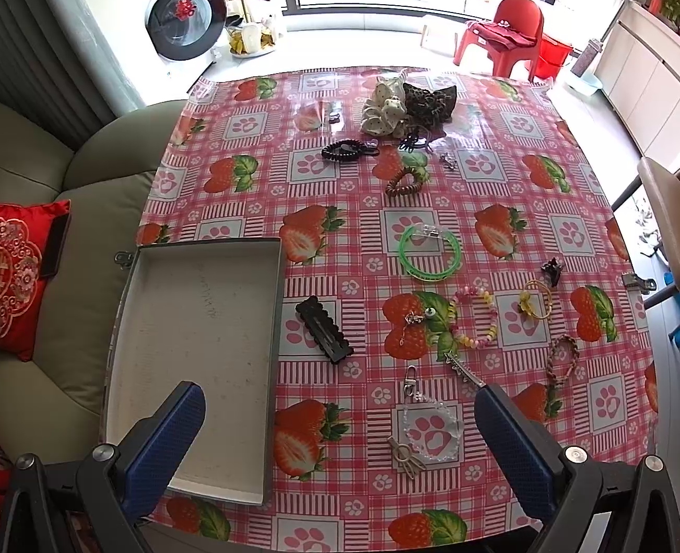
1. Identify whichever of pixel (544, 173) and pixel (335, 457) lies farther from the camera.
Pixel (544, 173).
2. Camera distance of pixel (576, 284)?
354 millimetres.
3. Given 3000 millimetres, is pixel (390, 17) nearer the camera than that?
Yes.
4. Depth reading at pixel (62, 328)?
474 millimetres.
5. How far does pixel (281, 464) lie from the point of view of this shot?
293 millimetres.
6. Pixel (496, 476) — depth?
269 millimetres.
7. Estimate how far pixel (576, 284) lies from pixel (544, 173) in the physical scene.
199 millimetres.
